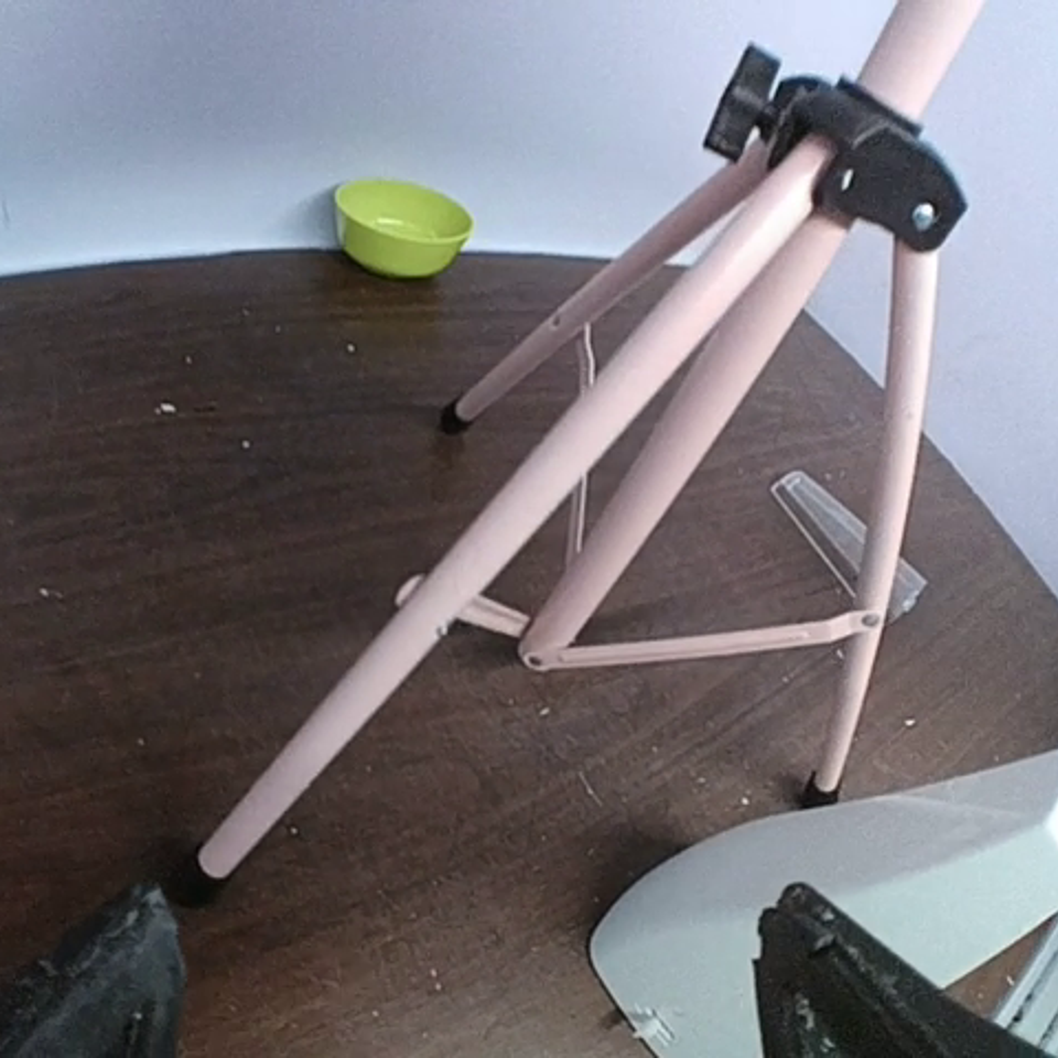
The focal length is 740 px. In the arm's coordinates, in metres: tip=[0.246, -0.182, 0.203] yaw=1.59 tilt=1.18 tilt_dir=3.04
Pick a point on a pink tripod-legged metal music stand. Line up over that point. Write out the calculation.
Pink tripod-legged metal music stand: pixel (843, 159)
Going straight down, the gripper lands at: (320, 1035)
Offset right in the picture ≈ 0.065 m
Offset up in the picture ≈ 0.138 m
Picture right, in the arm's axes = (cos(yaw), sin(yaw)) = (cos(1.59), sin(1.59)) = (-0.019, 1.000)
Picture up, in the arm's axes = (-sin(yaw), cos(yaw)) = (-1.000, -0.019)
Move = offset right × picture right + offset up × picture up = 0.065 × (-0.019, 1.000) + 0.138 × (-1.000, -0.019) = (-0.139, 0.062) m
Goal = tip + move = (0.246, -0.182) + (-0.139, 0.062) = (0.107, -0.120) m
Length of the move = √((-0.139)² + 0.062²) = 0.152 m
Lined up before the move (within 0.02 m)? 0.152 ≥ 0.02, so no
